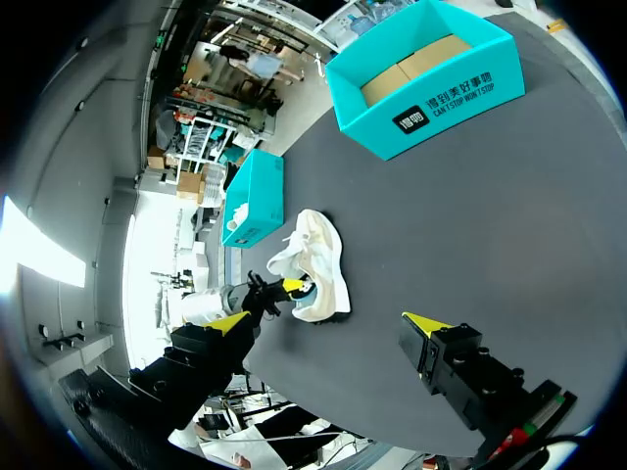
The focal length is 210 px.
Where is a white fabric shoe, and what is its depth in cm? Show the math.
Pixel: (312, 254)
Opposite edges: (270, 271), (339, 261)
Span in the image = sqrt((339 - 270)^2 + (271 - 261)^2) = 70 px
Real span: about 15.7 cm
Depth = focal length * real span / span in the image = 210 * 15.7 / 70 = 47.1 cm
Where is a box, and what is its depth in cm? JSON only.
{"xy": [188, 190], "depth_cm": 237.0}
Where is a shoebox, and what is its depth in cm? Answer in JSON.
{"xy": [256, 185], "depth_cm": 67.3}
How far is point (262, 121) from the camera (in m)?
2.92
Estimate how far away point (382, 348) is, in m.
0.37
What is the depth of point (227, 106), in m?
2.54
